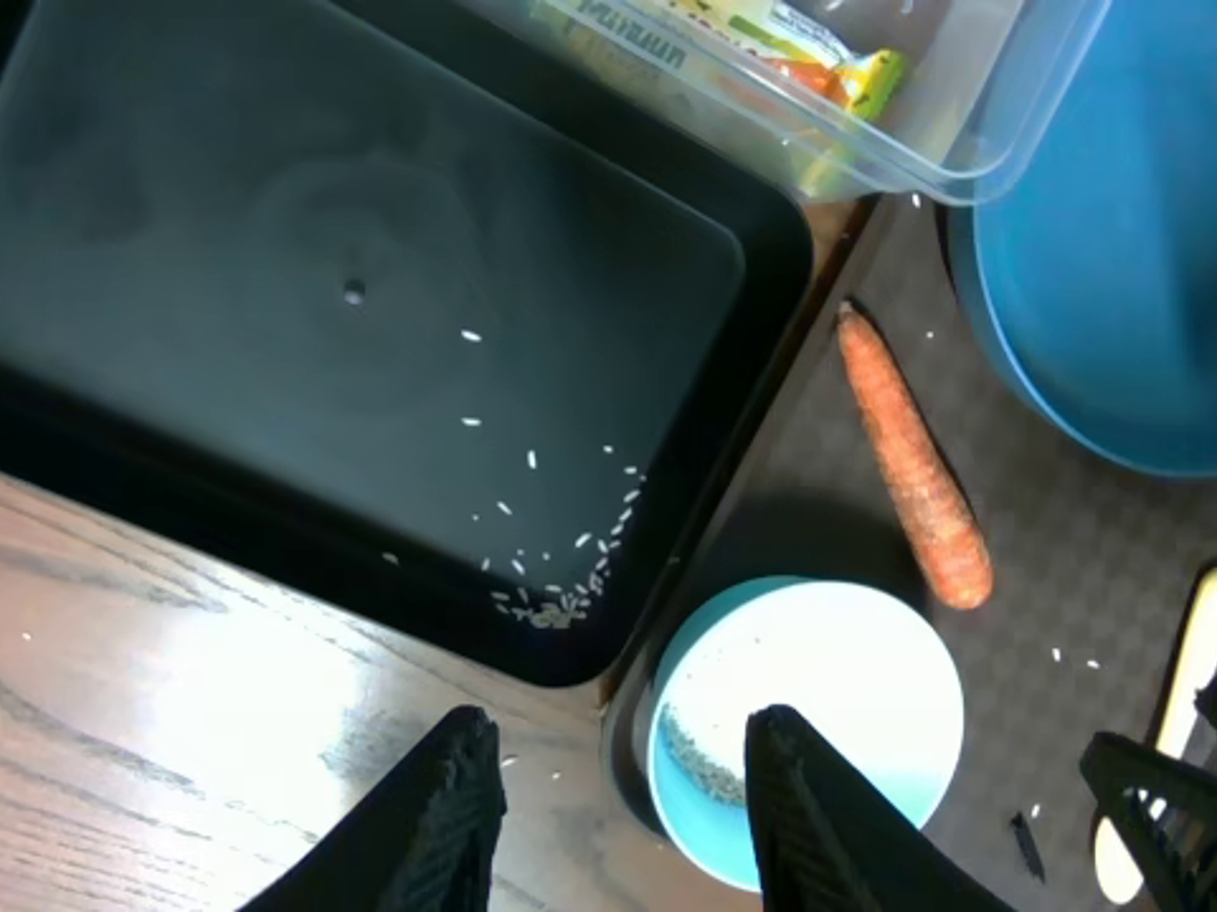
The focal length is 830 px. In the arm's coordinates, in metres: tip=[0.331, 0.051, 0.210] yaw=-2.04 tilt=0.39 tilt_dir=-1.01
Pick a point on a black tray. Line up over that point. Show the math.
Black tray: pixel (178, 214)
Spot straight below the gripper: (491, 474)
Error right in the picture ≈ -0.104 m
Error up in the picture ≈ 0.090 m
Picture right, in the arm's axes = (cos(yaw), sin(yaw)) = (cos(-2.04), sin(-2.04)) = (-0.452, -0.892)
Picture up, in the arm's axes = (-sin(yaw), cos(yaw)) = (0.892, -0.452)
Move = error right · picture right + error up · picture up = -0.104 · (-0.452, -0.892) + 0.090 · (0.892, -0.452) = (0.127, 0.052) m
Target = tip + move = (0.331, 0.051) + (0.127, 0.052) = (0.458, 0.103) m
Length of the move = √(0.127² + 0.052²) = 0.137 m
Already lined up (within 0.02 m)? 0.137 ≥ 0.02, so no
